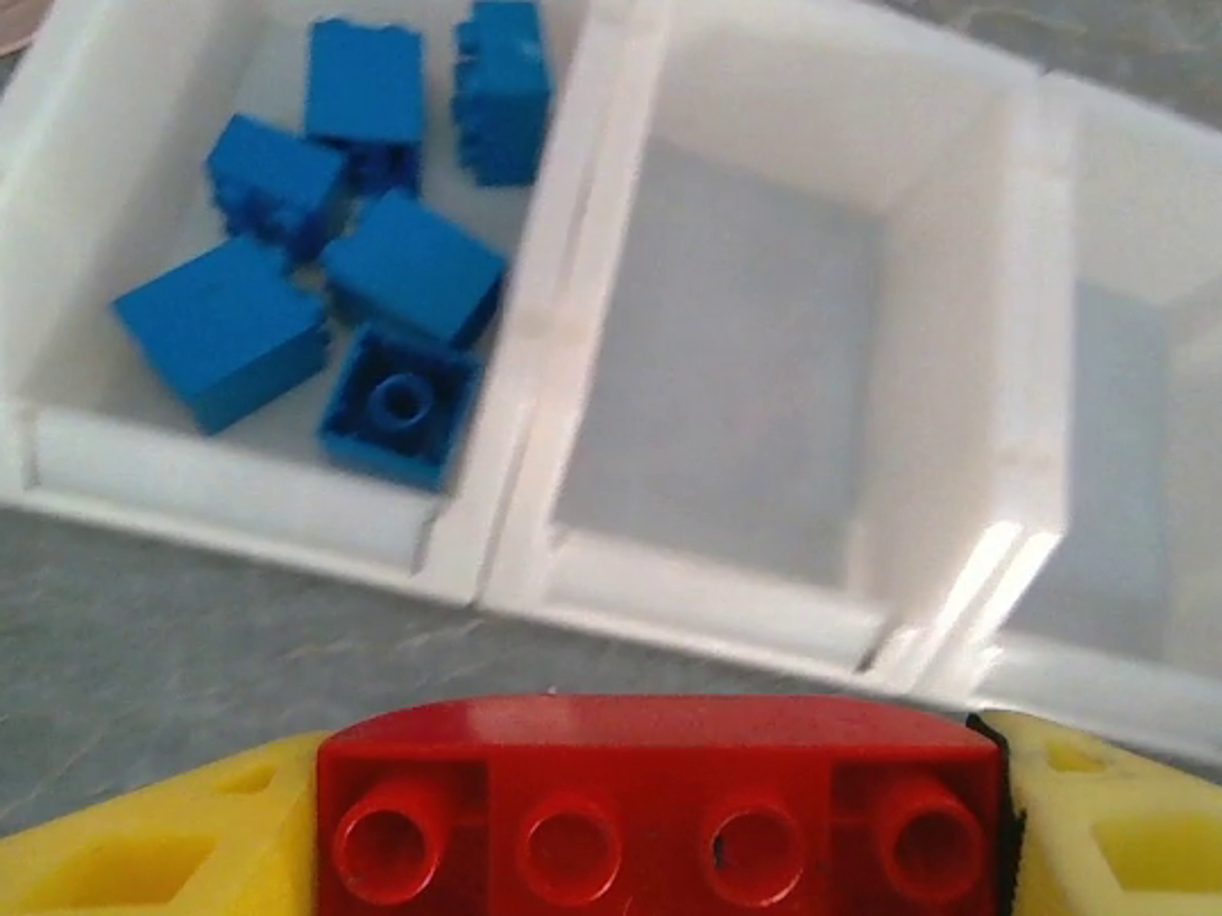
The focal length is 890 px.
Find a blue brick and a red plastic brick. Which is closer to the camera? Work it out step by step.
Blue brick: at (230, 336), depth ≈ 22.3 cm
Red plastic brick: at (513, 837), depth ≈ 7.8 cm
Compare the depths: 7.8 < 22.3
Closer: red plastic brick
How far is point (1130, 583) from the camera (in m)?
0.309
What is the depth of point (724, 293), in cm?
29.8
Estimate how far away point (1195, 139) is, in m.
0.267
